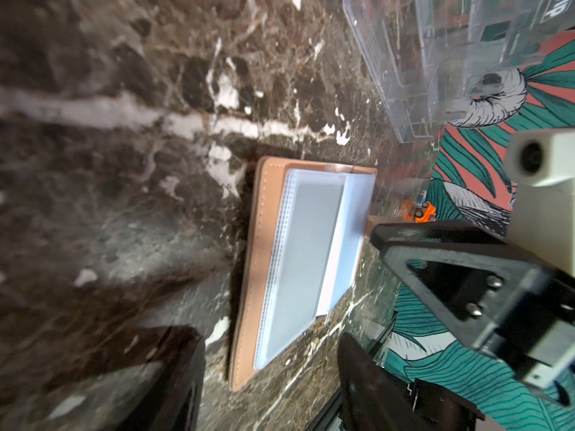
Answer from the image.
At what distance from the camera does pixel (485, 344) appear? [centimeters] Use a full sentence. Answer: The photo places pixel (485, 344) at a depth of 16.8 centimetres.
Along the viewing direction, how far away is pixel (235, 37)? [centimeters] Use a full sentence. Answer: Looking through the camera, pixel (235, 37) is about 7.6 centimetres away.
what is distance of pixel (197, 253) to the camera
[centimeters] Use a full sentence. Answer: The camera is separated from pixel (197, 253) by 8.4 centimetres.
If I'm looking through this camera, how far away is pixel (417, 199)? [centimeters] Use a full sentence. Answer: Pixel (417, 199) sits 50.9 centimetres from the camera.
